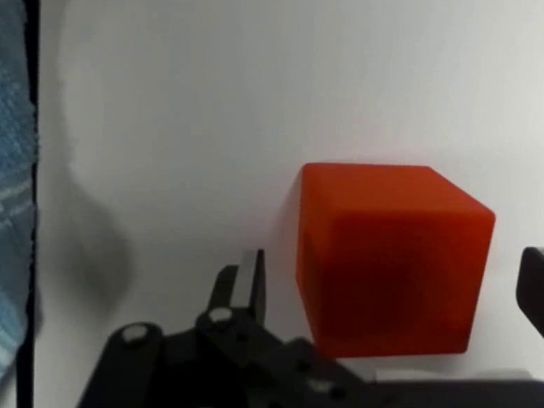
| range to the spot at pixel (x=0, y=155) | 6.1 inches |
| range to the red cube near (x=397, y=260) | 5.3 inches |
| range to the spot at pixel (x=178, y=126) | 6.5 inches |
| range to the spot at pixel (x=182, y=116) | 6.5 inches |
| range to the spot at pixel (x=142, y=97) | 6.3 inches |
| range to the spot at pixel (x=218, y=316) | 4.5 inches |
